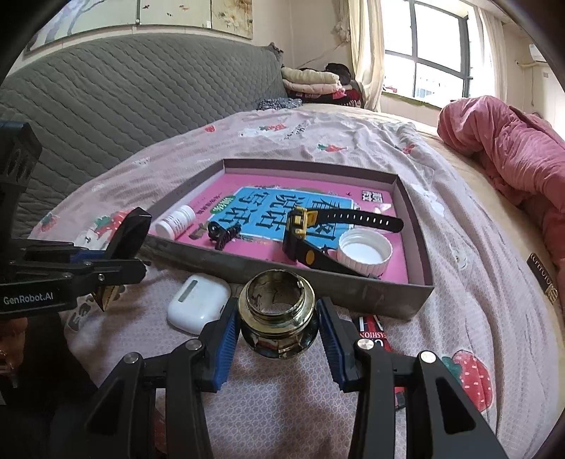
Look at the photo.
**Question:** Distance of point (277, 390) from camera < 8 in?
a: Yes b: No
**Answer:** a

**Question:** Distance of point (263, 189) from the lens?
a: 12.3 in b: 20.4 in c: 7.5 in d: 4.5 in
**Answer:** a

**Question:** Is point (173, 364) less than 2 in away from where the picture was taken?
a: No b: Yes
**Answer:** a

